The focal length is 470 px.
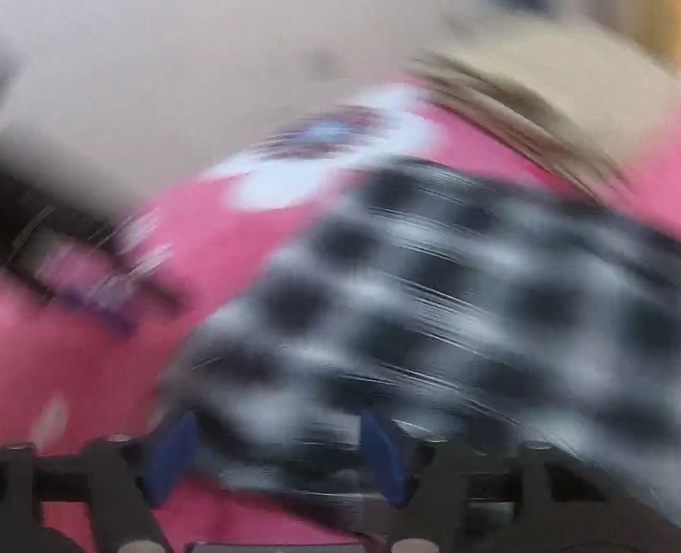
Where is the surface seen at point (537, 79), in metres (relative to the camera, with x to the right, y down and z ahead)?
(0.171, -0.168, 0.351)

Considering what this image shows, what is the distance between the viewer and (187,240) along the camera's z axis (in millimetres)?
346

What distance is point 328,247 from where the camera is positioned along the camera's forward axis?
30.1 cm

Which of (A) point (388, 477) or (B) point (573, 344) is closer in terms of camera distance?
(A) point (388, 477)

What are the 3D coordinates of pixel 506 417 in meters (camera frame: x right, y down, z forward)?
(0.078, 0.063, 0.200)

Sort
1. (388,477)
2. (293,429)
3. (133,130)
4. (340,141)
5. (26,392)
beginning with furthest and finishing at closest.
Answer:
(133,130)
(340,141)
(26,392)
(293,429)
(388,477)

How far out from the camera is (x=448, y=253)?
0.919 feet

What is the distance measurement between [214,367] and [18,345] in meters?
0.18

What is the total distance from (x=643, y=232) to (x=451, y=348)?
175 millimetres

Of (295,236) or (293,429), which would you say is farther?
(295,236)

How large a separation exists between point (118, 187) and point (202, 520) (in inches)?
39.84

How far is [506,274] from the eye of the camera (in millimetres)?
263

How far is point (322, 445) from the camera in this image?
20.2 centimetres

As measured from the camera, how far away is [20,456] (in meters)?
0.07

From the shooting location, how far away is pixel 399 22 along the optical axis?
1161mm

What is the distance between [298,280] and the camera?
284mm

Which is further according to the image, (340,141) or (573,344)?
(340,141)

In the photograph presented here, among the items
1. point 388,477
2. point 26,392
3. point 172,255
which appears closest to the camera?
point 388,477

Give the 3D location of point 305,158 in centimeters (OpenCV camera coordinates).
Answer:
(-3.0, -10.4, 40.3)

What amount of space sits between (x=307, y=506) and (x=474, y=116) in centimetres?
36.0

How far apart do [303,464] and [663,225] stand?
0.946 ft

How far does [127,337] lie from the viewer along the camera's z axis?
0.902ft

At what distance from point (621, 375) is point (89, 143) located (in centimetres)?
107.1
